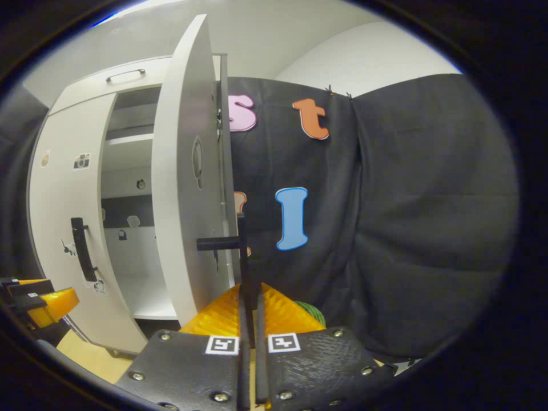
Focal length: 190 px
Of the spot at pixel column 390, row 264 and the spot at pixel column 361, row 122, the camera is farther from the spot at pixel column 361, row 122.
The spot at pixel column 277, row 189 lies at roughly 739 millimeters from the camera.
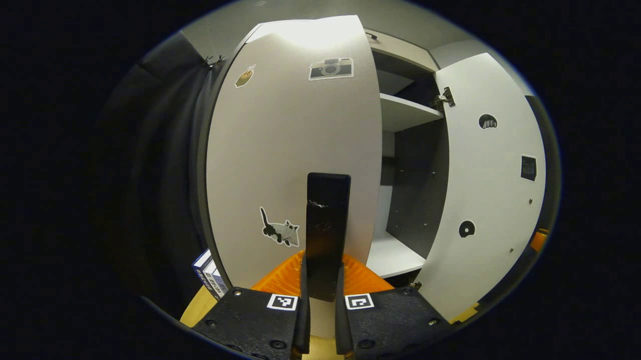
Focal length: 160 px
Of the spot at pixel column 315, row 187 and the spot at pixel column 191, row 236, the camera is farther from the spot at pixel column 191, row 236.
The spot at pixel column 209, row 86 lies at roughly 452 millimeters from the camera.
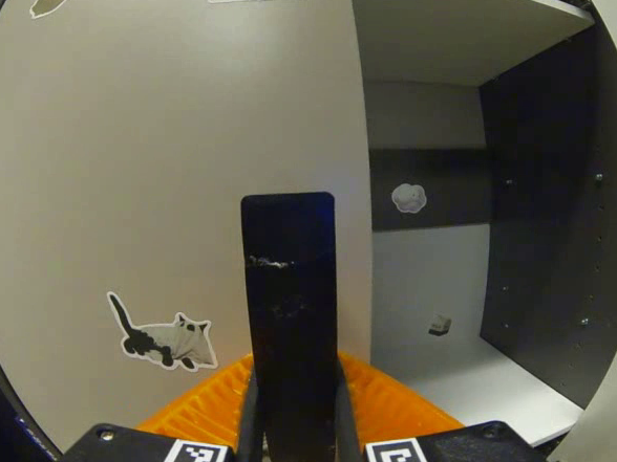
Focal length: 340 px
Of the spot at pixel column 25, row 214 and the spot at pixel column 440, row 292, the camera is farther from the spot at pixel column 440, row 292.
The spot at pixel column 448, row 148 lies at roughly 392 millimeters from the camera.
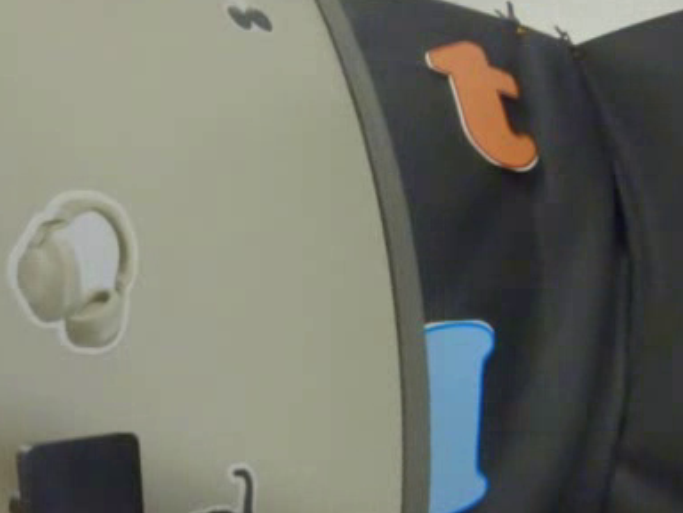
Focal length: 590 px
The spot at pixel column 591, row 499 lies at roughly 851 millimeters from the camera.
